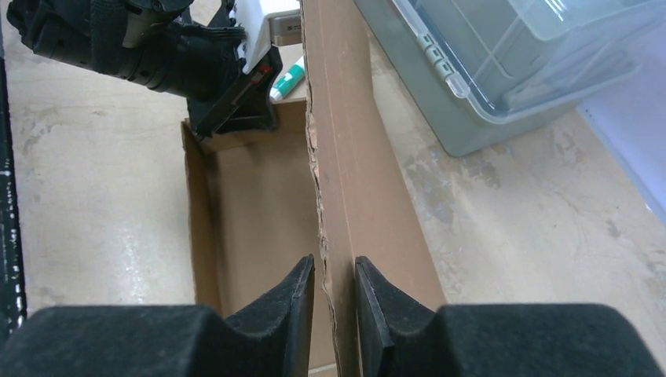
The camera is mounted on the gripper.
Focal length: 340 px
From the look of it, the point at [39, 146] is 38.5 cm from the camera.
The distance from the camera to the point at [523, 225] is 40.9 cm.
Along the camera's viewing axis, the point at [126, 118] is 40.9 cm out.
The point at [20, 116] lies at roughly 39.6 cm from the camera.
